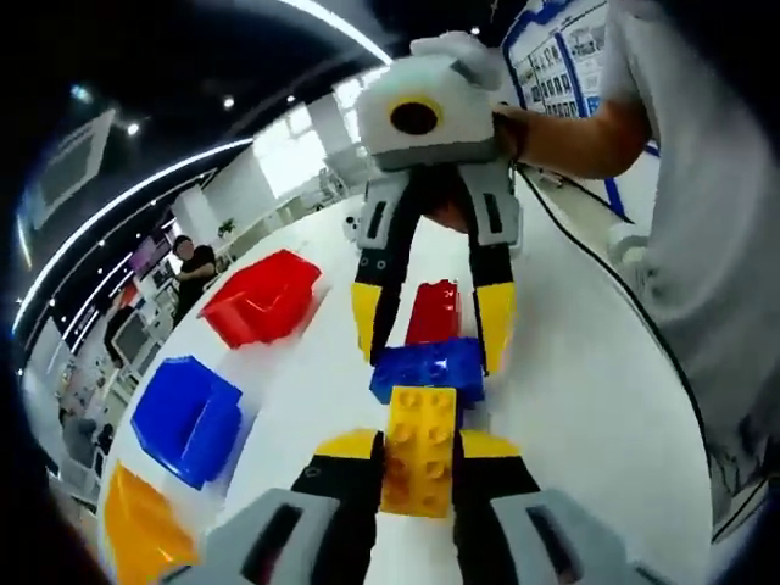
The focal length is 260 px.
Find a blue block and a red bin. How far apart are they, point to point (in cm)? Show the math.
Blue block: at (443, 365), depth ≈ 13.9 cm
Red bin: at (266, 297), depth ≈ 37.5 cm
Difference in the image plane ≈ 25.8 cm
Depth difference = 37.5 − 13.9 = 23.6 cm
Straight-line distance = √(difference in the image plane² + depth difference²) = √(25.8² + 23.6²) = 35.0 cm
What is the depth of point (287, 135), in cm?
378.9
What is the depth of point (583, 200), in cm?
184.8
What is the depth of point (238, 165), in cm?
396.1
